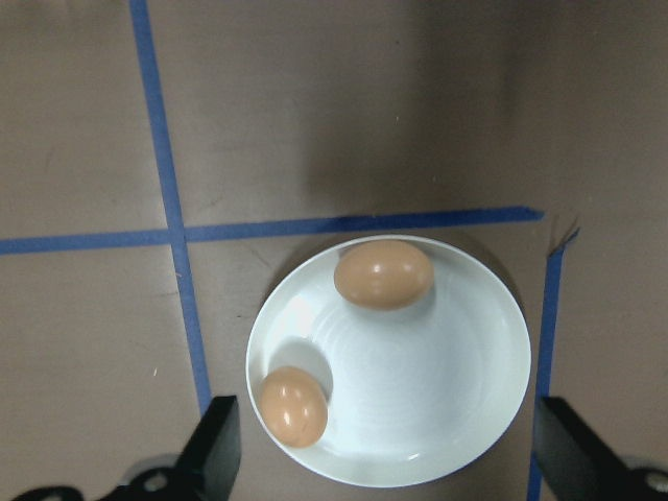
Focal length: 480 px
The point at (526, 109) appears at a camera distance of 11.2 inches.
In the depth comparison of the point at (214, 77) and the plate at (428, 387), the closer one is the point at (214, 77).
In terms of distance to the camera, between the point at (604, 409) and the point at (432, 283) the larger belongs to the point at (604, 409).
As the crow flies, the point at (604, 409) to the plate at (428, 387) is 5.2 inches.
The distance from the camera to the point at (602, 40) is 10.8 inches.
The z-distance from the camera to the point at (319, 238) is 12.2 inches.
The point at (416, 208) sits 11.9 inches from the camera.
